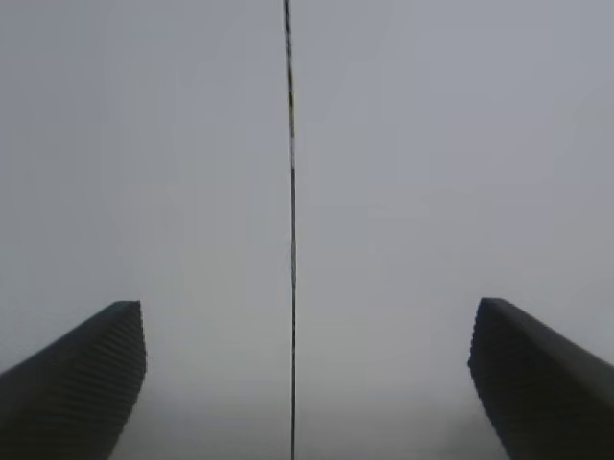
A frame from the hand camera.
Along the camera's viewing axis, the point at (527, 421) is one hundred millimetres out.
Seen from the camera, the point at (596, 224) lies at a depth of four hundred ninety-two millimetres.
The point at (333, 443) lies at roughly five hundred fifty-three millimetres from the camera.
